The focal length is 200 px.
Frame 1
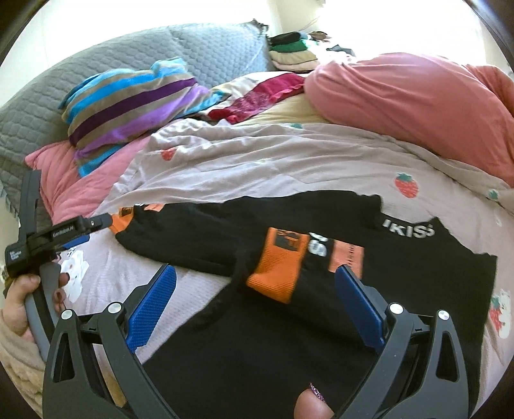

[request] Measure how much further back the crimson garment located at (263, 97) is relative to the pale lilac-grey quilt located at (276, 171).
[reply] 34cm.
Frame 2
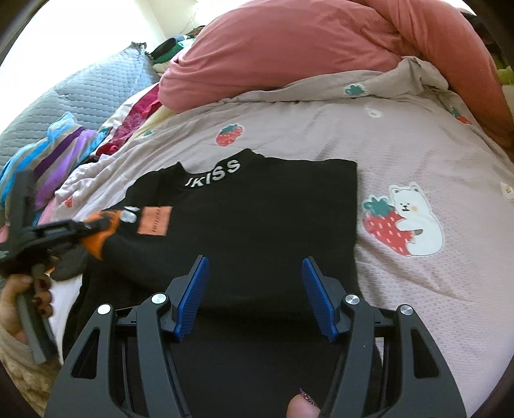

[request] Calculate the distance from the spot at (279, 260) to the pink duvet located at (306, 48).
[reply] 40cm.
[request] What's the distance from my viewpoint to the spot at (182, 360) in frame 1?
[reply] 15cm.
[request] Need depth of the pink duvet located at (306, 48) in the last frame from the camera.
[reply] 28cm.
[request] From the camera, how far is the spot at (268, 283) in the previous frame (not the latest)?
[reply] 20cm.
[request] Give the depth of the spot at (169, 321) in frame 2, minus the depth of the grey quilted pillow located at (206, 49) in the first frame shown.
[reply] -81cm.
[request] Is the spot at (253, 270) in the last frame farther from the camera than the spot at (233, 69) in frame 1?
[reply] No.
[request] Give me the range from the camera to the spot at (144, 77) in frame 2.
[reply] 120cm.
